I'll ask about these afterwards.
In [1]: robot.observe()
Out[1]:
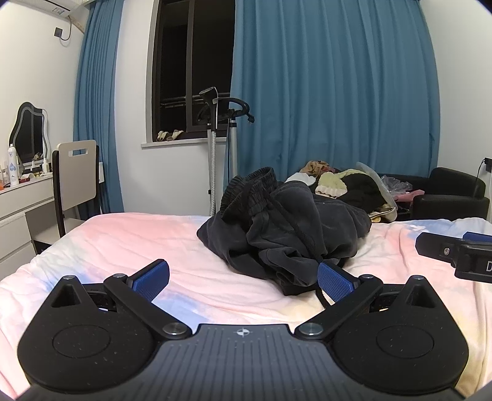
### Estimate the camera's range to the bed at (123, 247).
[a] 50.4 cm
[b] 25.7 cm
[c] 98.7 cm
[a] 50.4 cm

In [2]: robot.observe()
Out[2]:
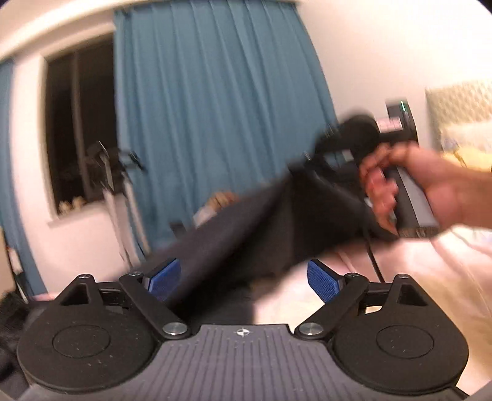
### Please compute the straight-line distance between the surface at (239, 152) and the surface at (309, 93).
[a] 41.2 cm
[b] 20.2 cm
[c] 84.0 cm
[c] 84.0 cm

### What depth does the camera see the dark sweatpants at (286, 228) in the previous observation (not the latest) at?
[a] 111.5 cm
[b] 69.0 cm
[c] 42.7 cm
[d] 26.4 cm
[c] 42.7 cm

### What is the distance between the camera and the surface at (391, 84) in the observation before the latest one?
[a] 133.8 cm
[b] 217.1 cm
[a] 133.8 cm

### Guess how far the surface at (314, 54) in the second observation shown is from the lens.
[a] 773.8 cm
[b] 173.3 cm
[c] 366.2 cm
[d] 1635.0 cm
[b] 173.3 cm

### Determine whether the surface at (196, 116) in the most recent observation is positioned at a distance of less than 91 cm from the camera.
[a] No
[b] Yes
[a] No

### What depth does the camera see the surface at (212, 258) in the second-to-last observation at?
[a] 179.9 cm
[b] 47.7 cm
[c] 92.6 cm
[b] 47.7 cm

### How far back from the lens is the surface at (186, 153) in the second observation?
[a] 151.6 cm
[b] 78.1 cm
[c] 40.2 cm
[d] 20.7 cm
[a] 151.6 cm

